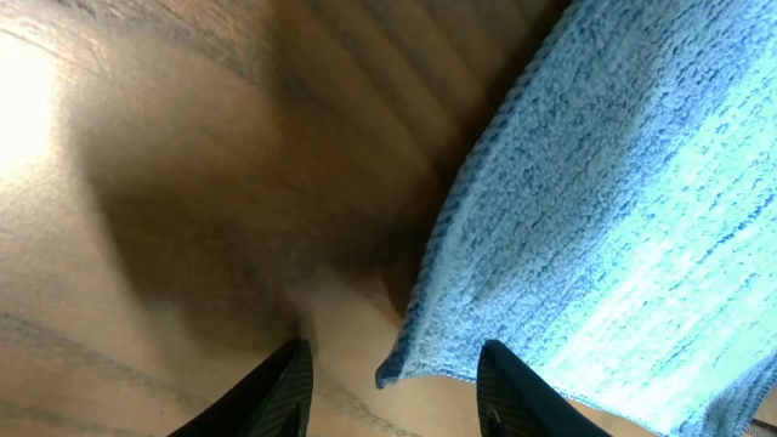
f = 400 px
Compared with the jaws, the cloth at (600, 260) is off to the right.
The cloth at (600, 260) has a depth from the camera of five inches.
